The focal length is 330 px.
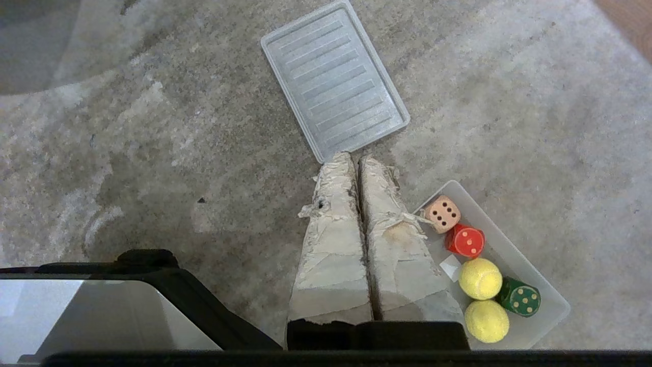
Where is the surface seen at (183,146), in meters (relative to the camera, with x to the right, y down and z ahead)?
(-0.268, -0.072, 0.608)

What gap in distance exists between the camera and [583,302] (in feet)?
1.80

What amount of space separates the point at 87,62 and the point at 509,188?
0.82 m

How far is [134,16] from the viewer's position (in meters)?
0.63

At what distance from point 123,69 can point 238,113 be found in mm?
247

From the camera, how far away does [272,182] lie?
593 millimetres

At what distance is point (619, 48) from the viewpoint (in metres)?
0.58

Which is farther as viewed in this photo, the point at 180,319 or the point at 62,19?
the point at 62,19

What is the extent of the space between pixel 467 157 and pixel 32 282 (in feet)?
2.06

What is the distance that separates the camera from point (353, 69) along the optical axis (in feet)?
1.97

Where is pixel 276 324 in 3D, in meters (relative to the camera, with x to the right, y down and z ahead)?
(-0.090, 0.244, 0.574)

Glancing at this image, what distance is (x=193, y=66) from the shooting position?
24.35 inches

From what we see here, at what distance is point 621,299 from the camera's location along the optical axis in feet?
1.79

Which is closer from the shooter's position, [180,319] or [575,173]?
[180,319]

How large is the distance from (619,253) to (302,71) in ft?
2.08

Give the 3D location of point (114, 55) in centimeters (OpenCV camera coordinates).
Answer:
(-41.2, -25.0, 62.9)

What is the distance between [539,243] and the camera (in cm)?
56.0

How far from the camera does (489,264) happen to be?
20.38 inches

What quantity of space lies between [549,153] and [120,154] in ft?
2.56

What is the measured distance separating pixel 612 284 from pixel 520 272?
0.612ft
